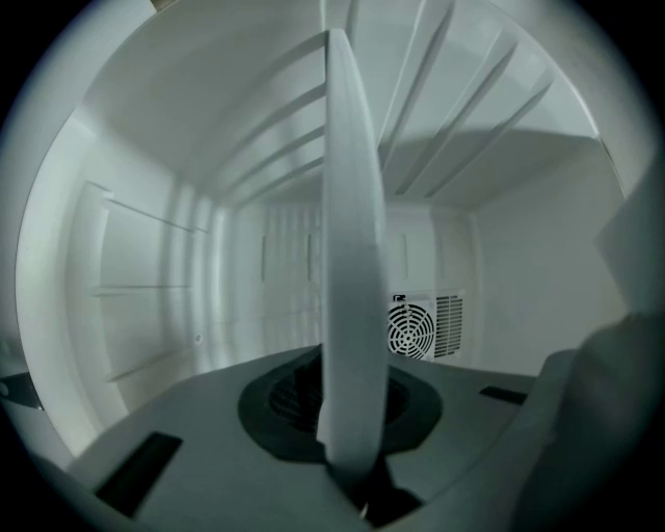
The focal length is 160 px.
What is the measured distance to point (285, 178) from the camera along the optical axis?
14.3cm

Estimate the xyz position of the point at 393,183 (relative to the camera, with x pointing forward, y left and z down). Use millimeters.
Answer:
(158, -66, -94)

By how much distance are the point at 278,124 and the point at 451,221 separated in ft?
0.811

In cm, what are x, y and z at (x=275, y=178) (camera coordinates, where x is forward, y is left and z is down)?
(14.1, 5.8, -8.9)

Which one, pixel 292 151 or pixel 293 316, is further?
pixel 293 316

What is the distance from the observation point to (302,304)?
189 millimetres

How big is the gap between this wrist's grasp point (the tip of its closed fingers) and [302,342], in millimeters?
98

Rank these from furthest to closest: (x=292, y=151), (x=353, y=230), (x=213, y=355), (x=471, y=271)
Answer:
(x=471, y=271)
(x=213, y=355)
(x=292, y=151)
(x=353, y=230)

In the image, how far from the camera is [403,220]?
196 millimetres

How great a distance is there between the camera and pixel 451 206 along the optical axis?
0.193 m

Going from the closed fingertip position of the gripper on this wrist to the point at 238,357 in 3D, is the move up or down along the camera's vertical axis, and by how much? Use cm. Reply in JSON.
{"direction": "down", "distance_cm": 7.4}

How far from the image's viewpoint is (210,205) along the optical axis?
0.530ft

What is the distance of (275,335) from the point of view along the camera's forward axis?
7.31 inches

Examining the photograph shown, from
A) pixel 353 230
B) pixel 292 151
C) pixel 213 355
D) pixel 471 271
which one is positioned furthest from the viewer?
pixel 471 271

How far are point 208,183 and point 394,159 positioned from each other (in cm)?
18.9

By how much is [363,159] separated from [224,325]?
0.241m

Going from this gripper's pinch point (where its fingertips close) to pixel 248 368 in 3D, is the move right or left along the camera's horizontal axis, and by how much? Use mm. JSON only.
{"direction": "left", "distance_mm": 56}

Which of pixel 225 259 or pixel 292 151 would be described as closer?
pixel 292 151

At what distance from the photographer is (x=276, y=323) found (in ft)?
0.613

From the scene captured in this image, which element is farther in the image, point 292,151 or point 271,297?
point 271,297

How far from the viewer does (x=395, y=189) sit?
6.72 inches

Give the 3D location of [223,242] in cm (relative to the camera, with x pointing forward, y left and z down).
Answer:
(18.7, 15.0, -3.3)

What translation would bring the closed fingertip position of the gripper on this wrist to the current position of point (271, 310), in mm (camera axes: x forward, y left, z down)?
(78, 87, 2)

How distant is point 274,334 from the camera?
0.610 ft

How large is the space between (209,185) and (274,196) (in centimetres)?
7.6

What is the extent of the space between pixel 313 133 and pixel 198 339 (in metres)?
0.240
